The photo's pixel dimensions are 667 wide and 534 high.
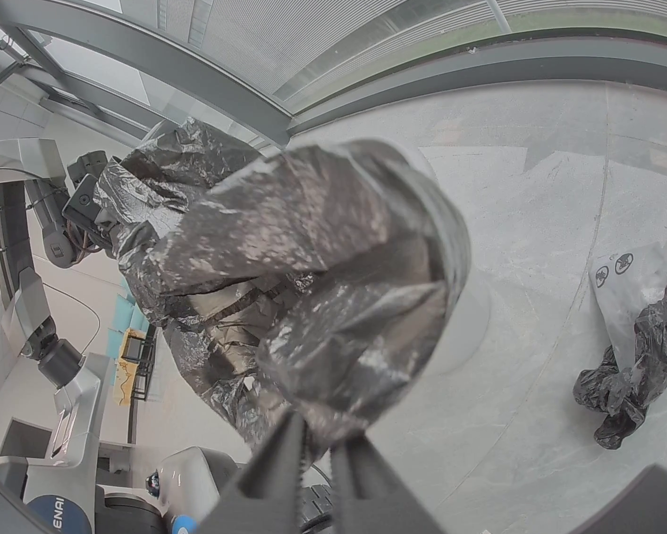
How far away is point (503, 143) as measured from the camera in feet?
1.10

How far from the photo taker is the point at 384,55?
0.53 metres

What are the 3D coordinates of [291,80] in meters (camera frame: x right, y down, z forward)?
(-0.149, -0.716, 0.797)

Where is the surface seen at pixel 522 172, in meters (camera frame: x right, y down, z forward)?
(0.282, -0.141, 0.303)

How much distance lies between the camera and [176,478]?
0.25 meters

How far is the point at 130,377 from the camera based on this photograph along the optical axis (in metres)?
2.29

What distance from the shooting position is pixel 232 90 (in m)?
0.89

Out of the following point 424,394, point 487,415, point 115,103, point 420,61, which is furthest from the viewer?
point 115,103

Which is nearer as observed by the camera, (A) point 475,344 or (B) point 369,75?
(A) point 475,344

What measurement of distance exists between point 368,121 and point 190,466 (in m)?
0.88

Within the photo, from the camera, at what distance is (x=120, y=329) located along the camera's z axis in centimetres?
326.5

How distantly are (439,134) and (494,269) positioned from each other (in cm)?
30.5

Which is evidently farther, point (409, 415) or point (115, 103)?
point (115, 103)

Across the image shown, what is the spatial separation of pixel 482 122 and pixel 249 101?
3.241 feet

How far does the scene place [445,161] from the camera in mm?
416

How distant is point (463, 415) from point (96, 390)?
566 millimetres

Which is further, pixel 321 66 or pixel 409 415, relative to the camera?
pixel 321 66

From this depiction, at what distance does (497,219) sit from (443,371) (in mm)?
225

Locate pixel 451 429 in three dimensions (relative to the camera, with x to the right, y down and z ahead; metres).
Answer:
(0.156, 0.205, 0.261)

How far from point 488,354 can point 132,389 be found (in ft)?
12.36

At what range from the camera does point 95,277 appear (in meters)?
2.91

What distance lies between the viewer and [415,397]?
317 millimetres

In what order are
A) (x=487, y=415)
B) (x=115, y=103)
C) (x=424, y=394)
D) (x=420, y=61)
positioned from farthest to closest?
(x=115, y=103) → (x=420, y=61) → (x=424, y=394) → (x=487, y=415)
